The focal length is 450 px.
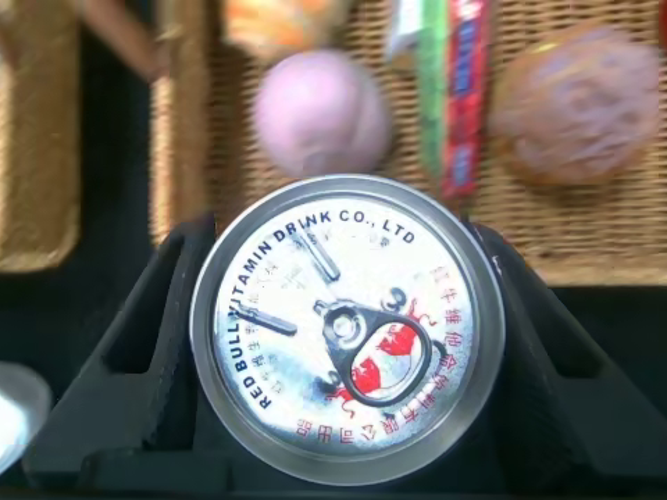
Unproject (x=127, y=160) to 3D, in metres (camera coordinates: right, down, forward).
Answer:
(-0.121, -0.052, 0.255)

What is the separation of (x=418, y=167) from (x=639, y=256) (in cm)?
13.4

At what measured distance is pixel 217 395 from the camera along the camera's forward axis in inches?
3.62

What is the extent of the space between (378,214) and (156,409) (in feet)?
0.190

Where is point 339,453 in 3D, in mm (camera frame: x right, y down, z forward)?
(1, 41, 90)

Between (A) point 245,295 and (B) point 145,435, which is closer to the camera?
(B) point 145,435

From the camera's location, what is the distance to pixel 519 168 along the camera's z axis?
24.5cm

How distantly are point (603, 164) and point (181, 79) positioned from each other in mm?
196

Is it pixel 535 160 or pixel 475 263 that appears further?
pixel 535 160

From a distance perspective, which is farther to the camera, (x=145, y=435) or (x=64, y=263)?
(x=64, y=263)

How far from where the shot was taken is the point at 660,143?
10.55 inches

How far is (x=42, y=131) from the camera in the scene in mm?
213

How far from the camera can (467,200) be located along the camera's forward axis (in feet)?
0.859

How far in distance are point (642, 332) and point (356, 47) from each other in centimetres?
23.1

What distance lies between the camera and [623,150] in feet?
0.690

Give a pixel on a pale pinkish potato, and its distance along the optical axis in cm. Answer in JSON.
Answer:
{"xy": [320, 110], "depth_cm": 20.0}

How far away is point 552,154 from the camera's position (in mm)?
218

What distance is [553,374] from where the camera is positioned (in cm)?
8.5

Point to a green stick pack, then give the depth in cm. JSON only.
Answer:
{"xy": [432, 85], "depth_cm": 21.0}
